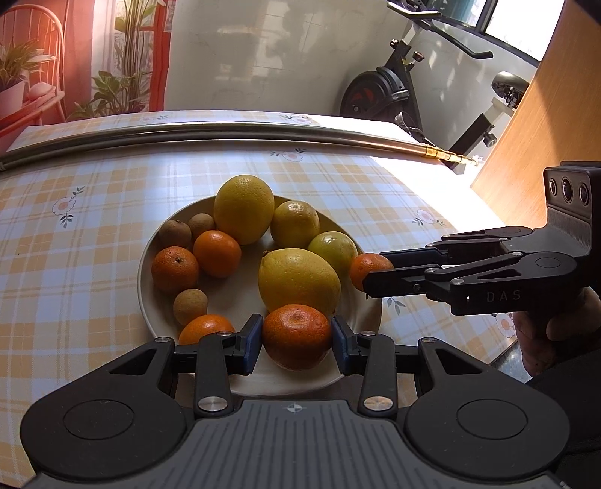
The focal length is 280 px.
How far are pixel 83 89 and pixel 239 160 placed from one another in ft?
2.588

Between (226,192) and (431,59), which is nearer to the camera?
(226,192)

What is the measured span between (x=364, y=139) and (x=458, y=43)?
1083 mm

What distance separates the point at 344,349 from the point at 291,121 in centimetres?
48.9

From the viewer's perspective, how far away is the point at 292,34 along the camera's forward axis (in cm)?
112.0

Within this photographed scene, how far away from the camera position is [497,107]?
66.9 centimetres

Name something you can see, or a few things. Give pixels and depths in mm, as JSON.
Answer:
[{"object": "small orange mandarin", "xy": [296, 336], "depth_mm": 130}, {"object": "checked counter", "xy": [75, 263], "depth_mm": 197}]

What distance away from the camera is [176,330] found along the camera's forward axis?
0.182m

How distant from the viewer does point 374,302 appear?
223 millimetres

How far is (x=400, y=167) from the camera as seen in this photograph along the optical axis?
477 mm

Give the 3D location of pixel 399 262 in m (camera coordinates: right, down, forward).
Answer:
(0.084, 0.007, 0.216)

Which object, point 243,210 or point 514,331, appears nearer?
point 243,210

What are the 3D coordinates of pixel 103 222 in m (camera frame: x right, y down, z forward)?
(-0.194, -0.031, 0.235)

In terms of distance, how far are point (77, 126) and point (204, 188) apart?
32.2cm

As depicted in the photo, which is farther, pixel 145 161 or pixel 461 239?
pixel 145 161

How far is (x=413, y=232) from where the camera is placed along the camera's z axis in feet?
1.147

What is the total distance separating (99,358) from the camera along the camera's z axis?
0.510 feet

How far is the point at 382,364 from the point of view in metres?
0.080
